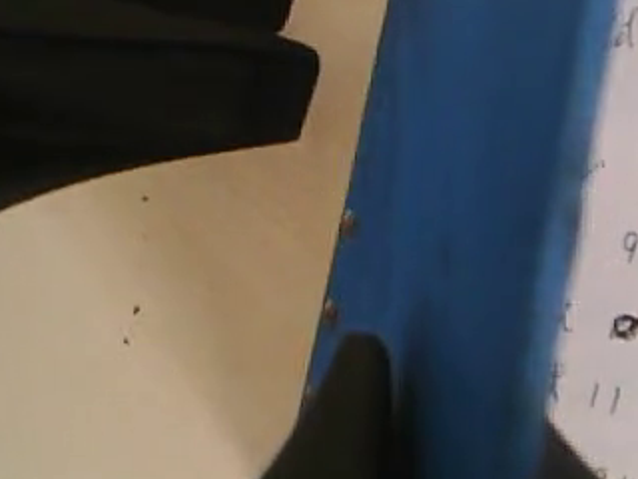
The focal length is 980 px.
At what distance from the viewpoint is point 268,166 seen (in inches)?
9.19

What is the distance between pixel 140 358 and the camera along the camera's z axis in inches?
10.14

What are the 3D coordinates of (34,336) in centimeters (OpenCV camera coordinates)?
(-7.7, 2.6, 28.4)

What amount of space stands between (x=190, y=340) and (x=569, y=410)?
0.331 feet

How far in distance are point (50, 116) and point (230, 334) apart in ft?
0.276

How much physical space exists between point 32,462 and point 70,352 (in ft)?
0.105

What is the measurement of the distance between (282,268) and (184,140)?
0.197ft

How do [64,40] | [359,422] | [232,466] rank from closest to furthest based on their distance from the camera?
[359,422], [64,40], [232,466]

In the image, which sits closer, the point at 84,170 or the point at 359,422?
the point at 359,422

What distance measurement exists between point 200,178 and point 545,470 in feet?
0.564

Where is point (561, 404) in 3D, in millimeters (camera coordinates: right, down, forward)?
(45, 30, 182)

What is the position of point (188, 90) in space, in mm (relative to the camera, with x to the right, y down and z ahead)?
(-23, -26, 173)

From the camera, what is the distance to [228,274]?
24.0cm

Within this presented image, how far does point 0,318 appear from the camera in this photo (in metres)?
0.293

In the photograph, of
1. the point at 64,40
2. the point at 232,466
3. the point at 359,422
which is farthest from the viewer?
the point at 232,466

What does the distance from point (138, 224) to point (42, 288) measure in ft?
0.132

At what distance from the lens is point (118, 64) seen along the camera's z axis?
16.7 centimetres

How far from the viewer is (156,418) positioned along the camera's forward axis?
25.3 cm

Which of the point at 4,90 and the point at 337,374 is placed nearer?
the point at 337,374

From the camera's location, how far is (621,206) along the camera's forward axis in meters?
0.176

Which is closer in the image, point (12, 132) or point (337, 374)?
point (337, 374)

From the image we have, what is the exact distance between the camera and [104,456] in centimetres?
26.4

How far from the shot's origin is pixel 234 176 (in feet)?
0.788
